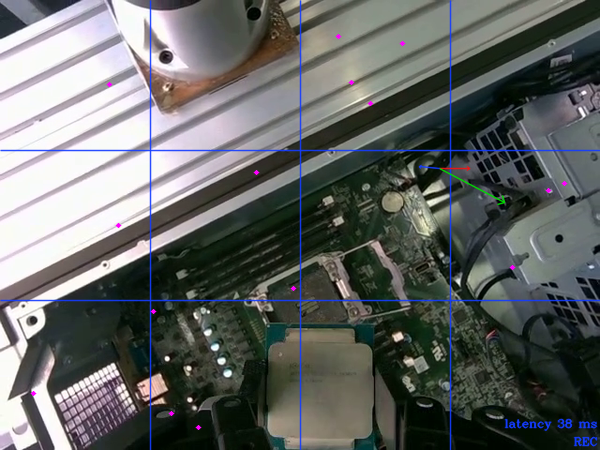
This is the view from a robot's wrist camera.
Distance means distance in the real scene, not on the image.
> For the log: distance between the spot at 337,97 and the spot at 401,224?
14.6 centimetres
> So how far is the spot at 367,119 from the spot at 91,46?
34.5 centimetres
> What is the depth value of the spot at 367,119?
20.3 centimetres
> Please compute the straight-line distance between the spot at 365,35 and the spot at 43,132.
35.0 centimetres
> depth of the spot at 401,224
34.9 centimetres
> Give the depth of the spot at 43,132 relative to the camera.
38.4 centimetres
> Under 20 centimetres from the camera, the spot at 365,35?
No
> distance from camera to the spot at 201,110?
38.1 centimetres
